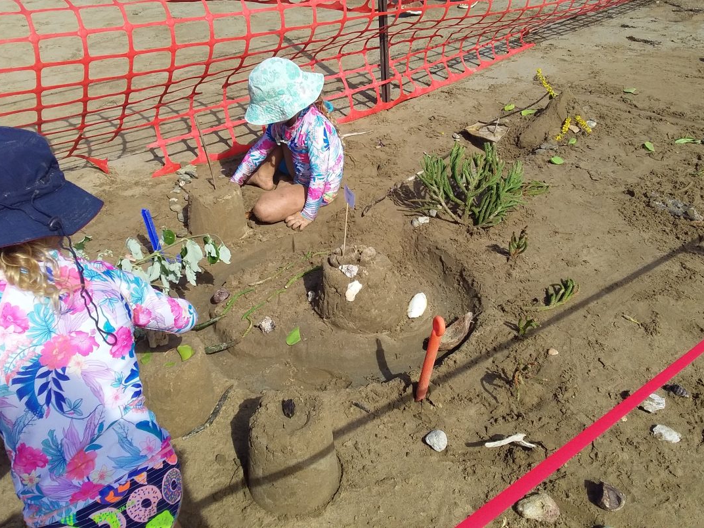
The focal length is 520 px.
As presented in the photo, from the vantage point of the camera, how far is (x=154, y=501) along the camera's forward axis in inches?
56.0

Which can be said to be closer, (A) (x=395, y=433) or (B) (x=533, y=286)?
(A) (x=395, y=433)

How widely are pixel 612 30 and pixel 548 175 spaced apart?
4421 millimetres

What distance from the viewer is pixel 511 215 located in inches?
135

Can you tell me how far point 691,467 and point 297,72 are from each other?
2714 millimetres

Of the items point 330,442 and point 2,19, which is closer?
point 330,442

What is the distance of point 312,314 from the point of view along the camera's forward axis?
2905mm

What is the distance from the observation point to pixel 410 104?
16.6ft

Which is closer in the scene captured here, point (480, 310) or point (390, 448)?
point (390, 448)

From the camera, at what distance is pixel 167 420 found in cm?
213

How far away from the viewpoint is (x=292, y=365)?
8.85 ft

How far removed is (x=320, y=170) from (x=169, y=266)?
1.17 meters

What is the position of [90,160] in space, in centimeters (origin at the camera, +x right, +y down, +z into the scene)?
(-203, -80, 400)

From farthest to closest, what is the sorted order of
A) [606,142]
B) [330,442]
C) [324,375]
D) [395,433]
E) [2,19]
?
[2,19], [606,142], [324,375], [395,433], [330,442]

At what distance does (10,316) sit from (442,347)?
198 cm

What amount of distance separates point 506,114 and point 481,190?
1.87m

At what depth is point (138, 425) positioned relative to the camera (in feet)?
4.50

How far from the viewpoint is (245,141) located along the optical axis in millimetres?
4502

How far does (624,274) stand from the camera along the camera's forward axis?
2977 mm

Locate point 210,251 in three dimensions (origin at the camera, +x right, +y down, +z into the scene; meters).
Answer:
(-0.72, -0.07, 2.65)

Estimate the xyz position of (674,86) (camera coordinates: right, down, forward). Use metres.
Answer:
(3.19, -1.76, 5.20)

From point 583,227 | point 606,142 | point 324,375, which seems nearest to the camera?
point 324,375

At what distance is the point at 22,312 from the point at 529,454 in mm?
1856
